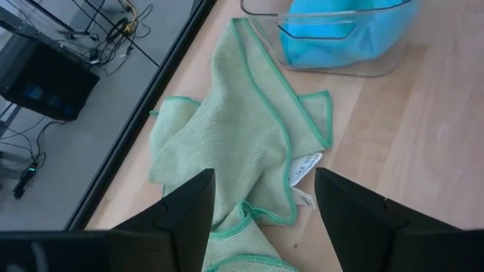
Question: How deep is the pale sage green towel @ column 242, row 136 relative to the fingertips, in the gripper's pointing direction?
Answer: 0.175 m

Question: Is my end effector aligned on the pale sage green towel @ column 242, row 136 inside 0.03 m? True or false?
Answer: false

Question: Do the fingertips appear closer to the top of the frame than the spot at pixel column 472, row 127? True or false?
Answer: false

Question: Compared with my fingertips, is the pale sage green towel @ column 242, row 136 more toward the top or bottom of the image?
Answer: top

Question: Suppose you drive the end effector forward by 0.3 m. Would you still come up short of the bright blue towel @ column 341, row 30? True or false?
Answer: false

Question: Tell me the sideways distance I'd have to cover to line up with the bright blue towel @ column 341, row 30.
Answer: 0.094 m right

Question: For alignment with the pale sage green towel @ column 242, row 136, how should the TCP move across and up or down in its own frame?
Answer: 0.013 m left, 0.041 m down

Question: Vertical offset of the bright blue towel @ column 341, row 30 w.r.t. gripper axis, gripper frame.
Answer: 0.075 m up

